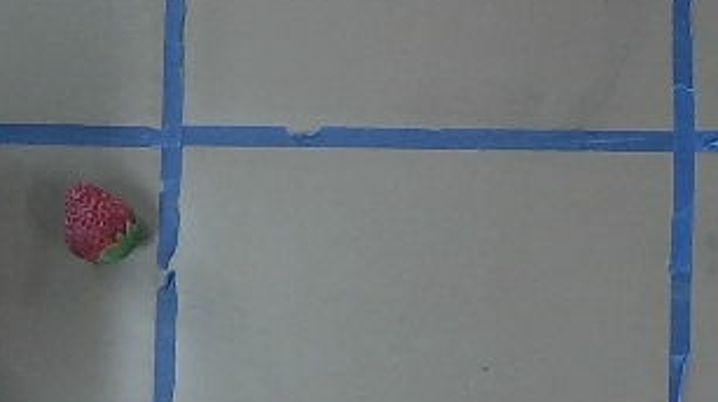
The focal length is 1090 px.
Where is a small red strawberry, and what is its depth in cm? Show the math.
Pixel: (101, 232)
Edges: (66, 196), (126, 255)
Span in the image = √((126 − 66)² + (255 − 196)²) = 84 px
Physical span ≈ 3.8 cm
Depth = focal length × physical span ÷ span in the image = 1090 × 3.8 ÷ 84 = 49.3 cm
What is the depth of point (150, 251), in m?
0.52
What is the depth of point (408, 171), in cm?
51.8
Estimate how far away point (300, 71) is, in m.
0.52
